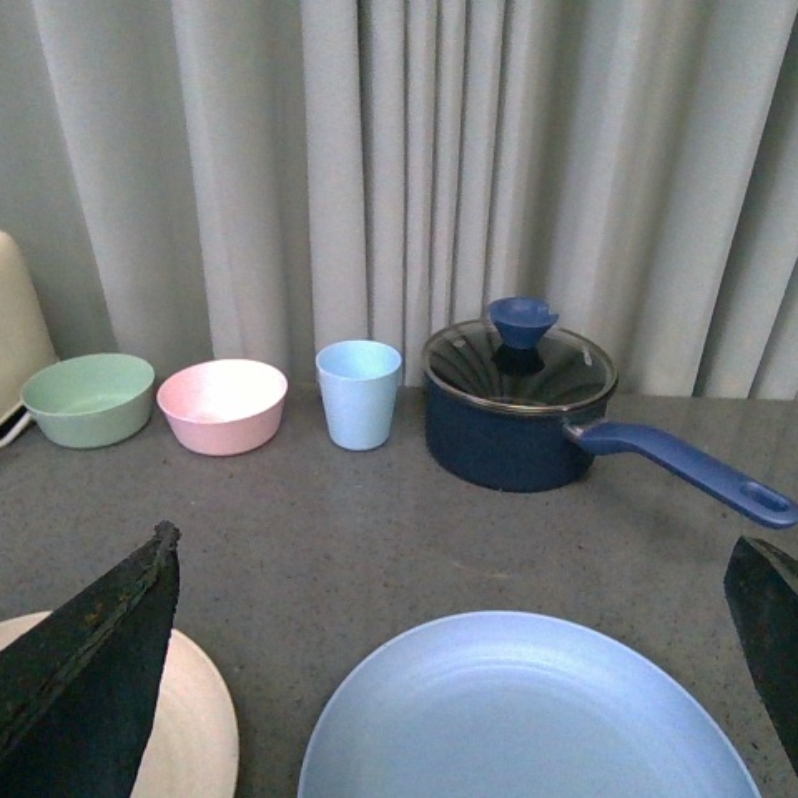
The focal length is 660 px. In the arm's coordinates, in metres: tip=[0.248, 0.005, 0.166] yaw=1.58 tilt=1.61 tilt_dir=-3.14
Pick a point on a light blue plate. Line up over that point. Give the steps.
Light blue plate: pixel (479, 705)
Going straight down, the gripper lands: below the picture
Gap right in the picture ≈ 0.037 m
Gap up in the picture ≈ 0.174 m
Picture right, in the arm's axes = (cos(yaw), sin(yaw)) = (cos(1.58), sin(1.58)) = (-0.009, 1.000)
Picture up, in the arm's axes = (-sin(yaw), cos(yaw)) = (-1.000, -0.009)
Move = gap right × picture right + gap up × picture up = 0.037 × (-0.009, 1.000) + 0.174 × (-1.000, -0.009) = (-0.174, 0.035) m
Target = tip + move = (0.248, 0.005) + (-0.174, 0.035) = (0.074, 0.040) m
Length of the move = √((-0.174)² + 0.035²) = 0.177 m
Lined up to begin with (within 0.02 m)? 0.177 ≥ 0.02, so no
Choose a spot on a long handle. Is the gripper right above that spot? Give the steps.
Long handle: pixel (748, 497)
Going straight down, the gripper lands: below the picture
Gap right in the picture ≈ 0.210 m
Gap up in the picture ≈ 0.256 m
Picture right, in the arm's axes = (cos(yaw), sin(yaw)) = (cos(1.58), sin(1.58)) = (-0.009, 1.000)
Picture up, in the arm's axes = (-sin(yaw), cos(yaw)) = (-1.000, -0.009)
Move = gap right × picture right + gap up × picture up = 0.210 × (-0.009, 1.000) + 0.256 × (-1.000, -0.009) = (-0.258, 0.208) m
Target = tip + move = (0.248, 0.005) + (-0.258, 0.208) = (-0.010, 0.213) m
Length of the move = √((-0.258)² + 0.208²) = 0.331 m
Lined up (within 0.02 m)? 0.331 ≥ 0.02, so no
